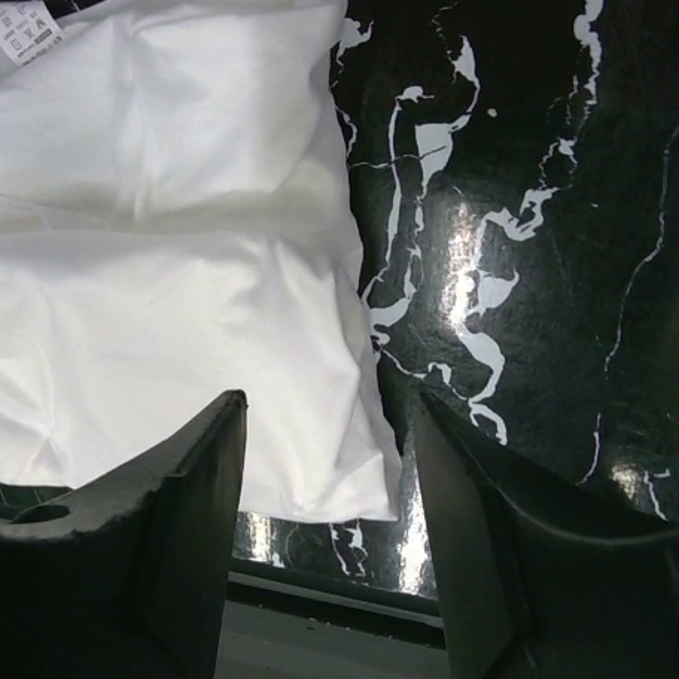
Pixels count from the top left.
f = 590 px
Input: Is the white cloth at (x=6, y=186) on the left or right of the gripper as seen in the photo?
Output: left
Input: Estimate depth: the white cloth at (x=6, y=186). In meters, please. Roughly is fine.
Output: ~0.24 m
Input: What's the spacing between the jaw tips and the small label at (x=23, y=27), in meters? Roughly is fine.
Output: ~0.17 m
